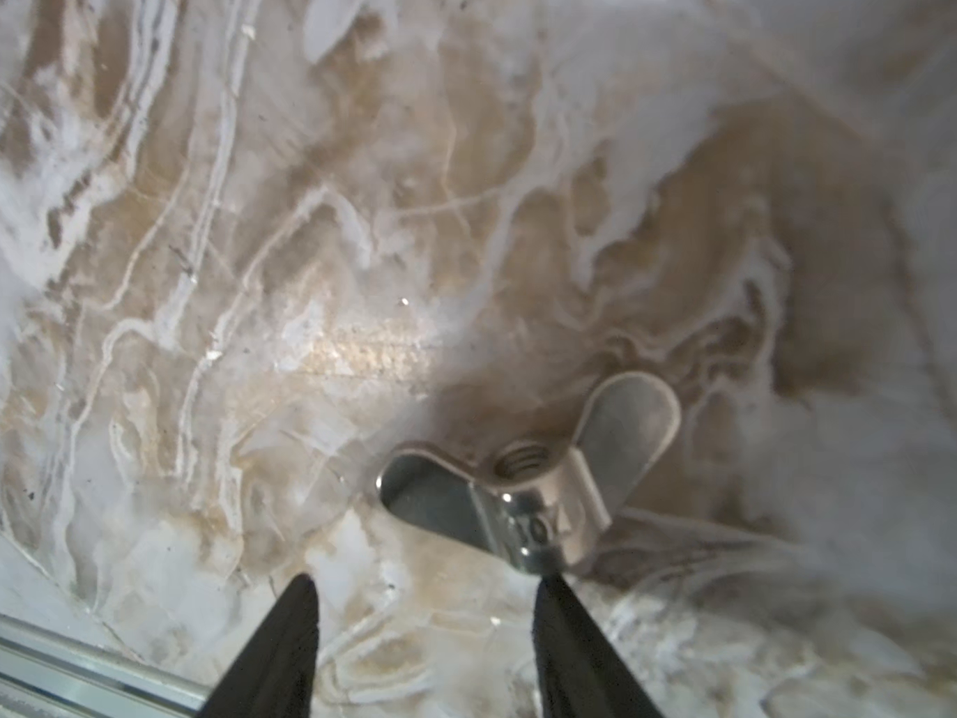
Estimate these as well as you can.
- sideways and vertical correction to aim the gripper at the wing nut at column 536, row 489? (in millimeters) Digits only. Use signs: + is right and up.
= (+18, +29)
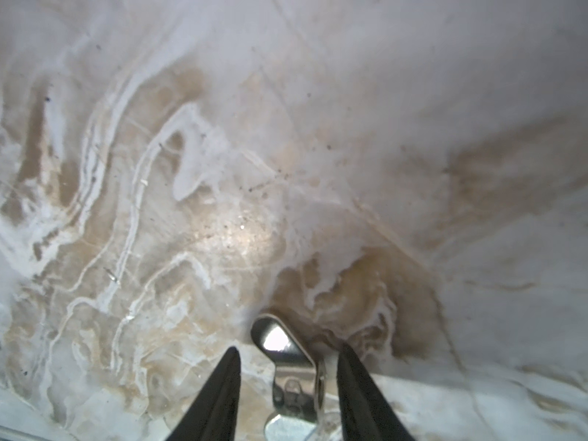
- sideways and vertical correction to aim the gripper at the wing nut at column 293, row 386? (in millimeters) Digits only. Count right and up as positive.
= (+1, -4)
